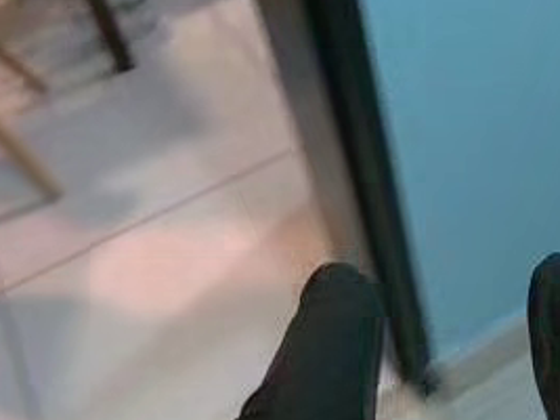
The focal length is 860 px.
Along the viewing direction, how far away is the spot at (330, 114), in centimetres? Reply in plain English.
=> Looking through the camera, the spot at (330, 114) is about 73.5 centimetres away.
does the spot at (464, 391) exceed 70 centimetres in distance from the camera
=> yes
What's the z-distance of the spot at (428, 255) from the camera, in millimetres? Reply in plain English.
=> The depth of the spot at (428, 255) is 843 millimetres.
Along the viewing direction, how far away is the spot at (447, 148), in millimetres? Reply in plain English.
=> The spot at (447, 148) is at a depth of 771 millimetres.
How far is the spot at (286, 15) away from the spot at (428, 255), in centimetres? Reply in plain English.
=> Straight-line distance, the spot at (286, 15) to the spot at (428, 255): 28.2 centimetres.
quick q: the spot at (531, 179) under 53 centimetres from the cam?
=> no
